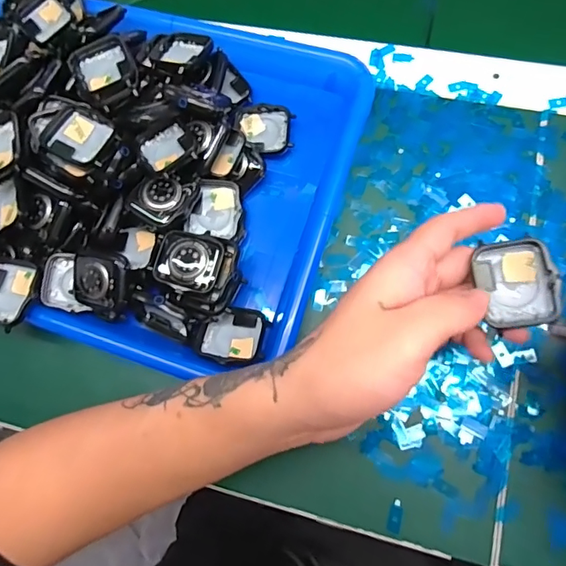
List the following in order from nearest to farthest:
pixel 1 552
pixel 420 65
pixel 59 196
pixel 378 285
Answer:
pixel 378 285 < pixel 1 552 < pixel 59 196 < pixel 420 65

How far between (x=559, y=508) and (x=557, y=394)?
0.209 ft

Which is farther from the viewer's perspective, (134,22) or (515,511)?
(134,22)

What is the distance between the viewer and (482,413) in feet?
0.959

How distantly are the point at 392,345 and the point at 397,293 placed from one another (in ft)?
0.082

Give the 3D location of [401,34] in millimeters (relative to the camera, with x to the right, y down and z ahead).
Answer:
(120, -252, 437)

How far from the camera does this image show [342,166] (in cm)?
30.7

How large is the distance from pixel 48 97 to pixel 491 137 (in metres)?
0.316

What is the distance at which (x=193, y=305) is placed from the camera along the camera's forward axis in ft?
0.994

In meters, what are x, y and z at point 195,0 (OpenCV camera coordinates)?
(-0.079, -0.258, 0.395)

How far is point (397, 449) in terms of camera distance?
0.296 meters

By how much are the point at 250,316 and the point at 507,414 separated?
0.173 m

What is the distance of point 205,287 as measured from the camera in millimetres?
291

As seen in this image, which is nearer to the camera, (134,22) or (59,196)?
(59,196)

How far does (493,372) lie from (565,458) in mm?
61

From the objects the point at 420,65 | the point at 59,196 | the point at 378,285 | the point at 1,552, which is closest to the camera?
the point at 378,285

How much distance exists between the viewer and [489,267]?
242 millimetres

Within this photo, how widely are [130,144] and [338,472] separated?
9.93 inches

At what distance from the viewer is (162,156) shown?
31.0cm

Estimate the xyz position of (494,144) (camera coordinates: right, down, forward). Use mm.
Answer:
(153, -102, 321)

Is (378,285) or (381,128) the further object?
(381,128)

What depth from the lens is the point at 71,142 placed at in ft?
0.987

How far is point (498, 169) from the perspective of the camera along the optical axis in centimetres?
31.6
